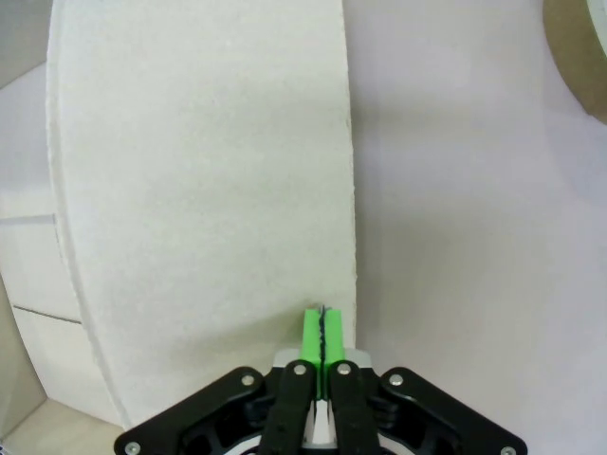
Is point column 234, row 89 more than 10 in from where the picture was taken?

No

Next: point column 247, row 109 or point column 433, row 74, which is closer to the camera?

Point column 247, row 109

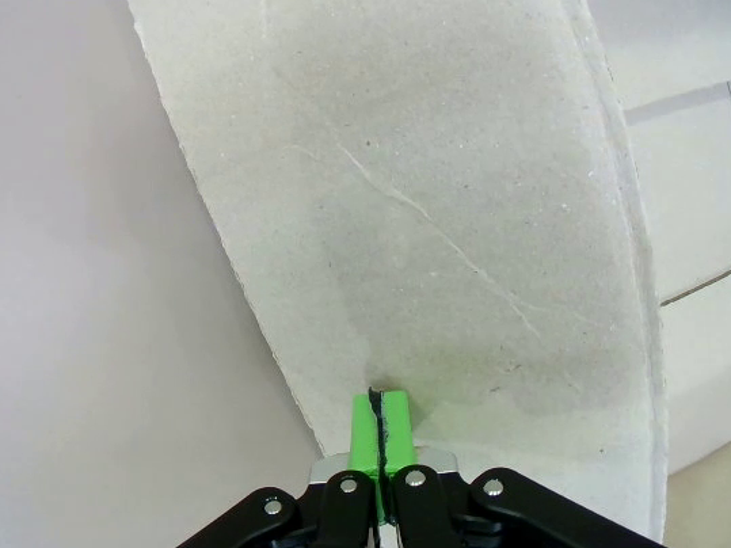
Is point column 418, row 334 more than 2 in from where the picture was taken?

Yes

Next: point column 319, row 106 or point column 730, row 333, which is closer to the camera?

Point column 319, row 106

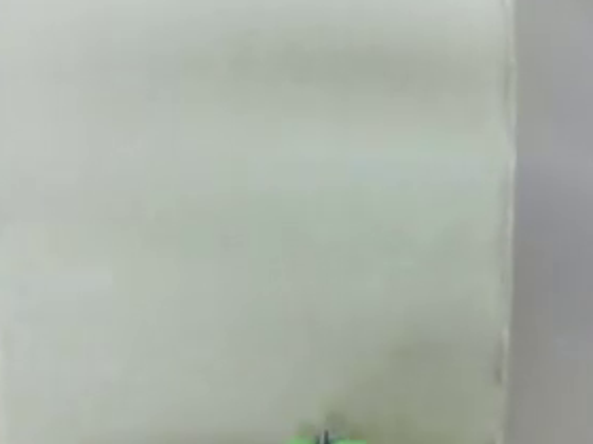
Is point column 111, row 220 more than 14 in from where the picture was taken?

No

